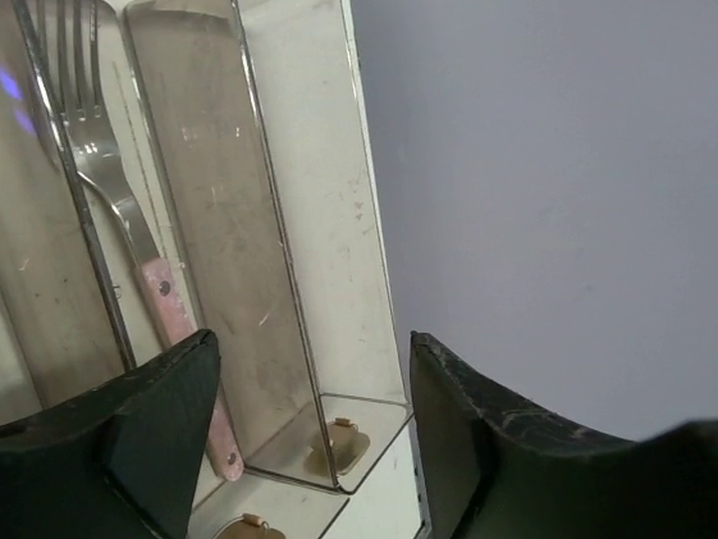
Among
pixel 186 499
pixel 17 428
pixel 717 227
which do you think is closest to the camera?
pixel 17 428

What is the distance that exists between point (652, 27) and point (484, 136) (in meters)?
0.125

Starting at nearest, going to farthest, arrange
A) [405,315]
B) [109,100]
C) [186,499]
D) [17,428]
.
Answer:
[17,428], [186,499], [109,100], [405,315]

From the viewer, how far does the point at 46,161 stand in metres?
0.173

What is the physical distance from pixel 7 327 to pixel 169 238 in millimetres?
77

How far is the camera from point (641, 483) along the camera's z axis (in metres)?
0.043

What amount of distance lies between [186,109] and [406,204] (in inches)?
10.35

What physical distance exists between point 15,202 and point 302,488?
169mm

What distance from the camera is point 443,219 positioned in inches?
17.20

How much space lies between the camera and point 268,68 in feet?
0.893

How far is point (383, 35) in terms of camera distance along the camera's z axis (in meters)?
0.419

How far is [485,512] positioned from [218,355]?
0.096 meters

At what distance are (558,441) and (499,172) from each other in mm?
362

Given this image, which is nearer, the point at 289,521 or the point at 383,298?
the point at 289,521

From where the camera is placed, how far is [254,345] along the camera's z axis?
0.758 ft

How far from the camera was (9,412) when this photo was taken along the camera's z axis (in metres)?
0.158

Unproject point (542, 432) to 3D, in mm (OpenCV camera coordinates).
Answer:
(27, 24, 75)

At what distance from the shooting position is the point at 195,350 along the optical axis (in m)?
0.123

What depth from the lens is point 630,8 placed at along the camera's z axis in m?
0.346

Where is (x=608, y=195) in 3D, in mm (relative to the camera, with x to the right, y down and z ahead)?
(182, -54, 378)

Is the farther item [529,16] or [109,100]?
[529,16]

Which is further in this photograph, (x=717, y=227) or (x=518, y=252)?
(x=518, y=252)

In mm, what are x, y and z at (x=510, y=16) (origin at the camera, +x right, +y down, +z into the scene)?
(110, -185, 378)
